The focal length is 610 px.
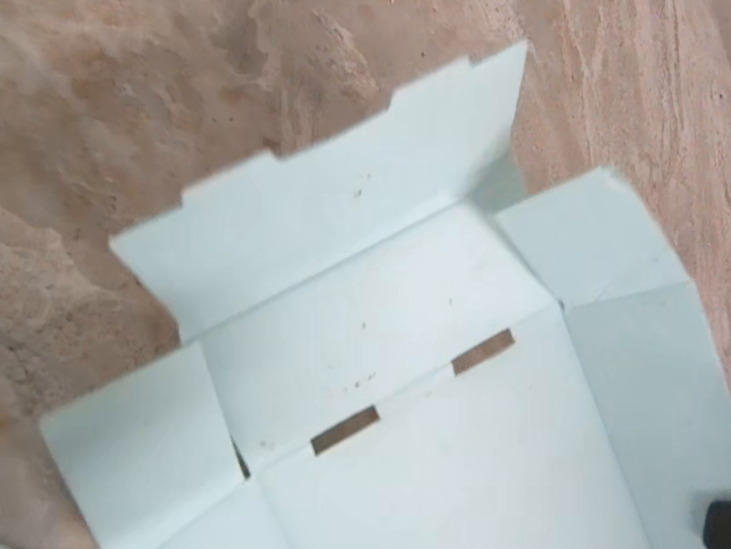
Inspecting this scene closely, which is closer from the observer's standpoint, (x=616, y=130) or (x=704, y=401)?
(x=704, y=401)

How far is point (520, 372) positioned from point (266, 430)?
0.249 ft

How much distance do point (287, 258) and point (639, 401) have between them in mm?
111

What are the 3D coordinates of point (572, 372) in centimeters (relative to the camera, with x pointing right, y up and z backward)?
(6.5, -2.9, -18.7)

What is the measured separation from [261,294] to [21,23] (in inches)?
3.50

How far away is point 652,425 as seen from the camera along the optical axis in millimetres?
178

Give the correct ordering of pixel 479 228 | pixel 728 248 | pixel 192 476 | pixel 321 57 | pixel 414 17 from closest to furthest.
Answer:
pixel 192 476 < pixel 479 228 < pixel 321 57 < pixel 414 17 < pixel 728 248

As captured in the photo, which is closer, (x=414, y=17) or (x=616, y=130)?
(x=414, y=17)

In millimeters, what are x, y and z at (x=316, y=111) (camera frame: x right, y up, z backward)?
(-16, 52, -213)

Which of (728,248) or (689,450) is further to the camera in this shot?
(728,248)

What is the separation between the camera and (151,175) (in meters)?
0.18

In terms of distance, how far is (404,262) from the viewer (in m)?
0.17

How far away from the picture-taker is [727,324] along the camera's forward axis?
0.38m

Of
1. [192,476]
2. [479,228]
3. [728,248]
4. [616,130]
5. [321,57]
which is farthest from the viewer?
[728,248]

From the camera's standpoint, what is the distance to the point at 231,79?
0.20m

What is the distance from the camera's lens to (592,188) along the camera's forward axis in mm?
147

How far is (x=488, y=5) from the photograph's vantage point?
28.3 cm

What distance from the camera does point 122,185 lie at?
171mm

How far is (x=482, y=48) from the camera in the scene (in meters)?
0.27

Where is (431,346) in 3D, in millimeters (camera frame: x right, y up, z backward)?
(19, -20, -173)

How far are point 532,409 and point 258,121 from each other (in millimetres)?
121

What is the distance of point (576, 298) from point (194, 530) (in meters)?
0.12

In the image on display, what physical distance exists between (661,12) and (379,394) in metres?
0.35
